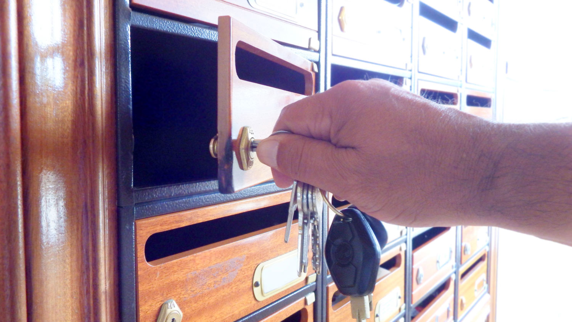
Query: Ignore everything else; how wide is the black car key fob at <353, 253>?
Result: About 31 millimetres.
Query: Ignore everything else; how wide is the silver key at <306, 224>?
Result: About 19 millimetres.
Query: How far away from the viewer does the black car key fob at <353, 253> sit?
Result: About 224 millimetres.
